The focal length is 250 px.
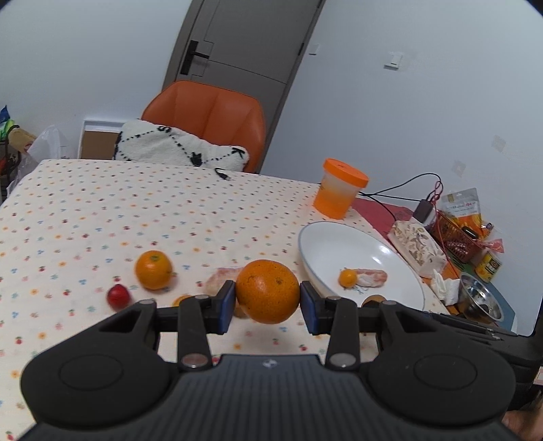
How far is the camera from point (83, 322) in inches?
6.33

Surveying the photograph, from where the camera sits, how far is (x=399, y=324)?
0.252 ft

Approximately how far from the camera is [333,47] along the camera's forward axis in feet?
4.184

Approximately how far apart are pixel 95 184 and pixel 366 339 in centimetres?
44.5

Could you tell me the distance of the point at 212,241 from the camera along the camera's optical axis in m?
0.323

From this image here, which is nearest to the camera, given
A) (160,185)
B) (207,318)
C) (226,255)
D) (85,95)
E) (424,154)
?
(207,318)

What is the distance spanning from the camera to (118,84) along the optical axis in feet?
3.817

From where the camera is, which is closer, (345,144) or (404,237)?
(404,237)

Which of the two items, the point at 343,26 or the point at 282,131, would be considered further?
the point at 282,131

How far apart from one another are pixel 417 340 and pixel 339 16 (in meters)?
1.875

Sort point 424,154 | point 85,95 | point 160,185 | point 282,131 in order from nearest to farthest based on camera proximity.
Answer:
point 160,185, point 424,154, point 85,95, point 282,131

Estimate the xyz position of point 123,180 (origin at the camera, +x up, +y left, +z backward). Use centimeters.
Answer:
(7.7, 24.7, -36.9)

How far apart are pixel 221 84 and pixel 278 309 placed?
168.2 cm

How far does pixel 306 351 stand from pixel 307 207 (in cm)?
34.4

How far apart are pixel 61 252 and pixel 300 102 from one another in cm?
167.7

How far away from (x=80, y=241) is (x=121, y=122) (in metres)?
1.456

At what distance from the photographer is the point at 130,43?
103.2cm

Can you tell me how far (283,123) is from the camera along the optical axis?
1736mm

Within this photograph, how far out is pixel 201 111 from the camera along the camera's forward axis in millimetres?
868

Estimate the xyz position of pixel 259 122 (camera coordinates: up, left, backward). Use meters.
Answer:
(0.383, 0.038, -0.874)

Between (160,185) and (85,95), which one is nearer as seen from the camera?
(160,185)

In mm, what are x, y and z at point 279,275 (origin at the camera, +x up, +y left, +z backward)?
(-28, -6, -146)

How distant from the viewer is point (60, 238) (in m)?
0.218
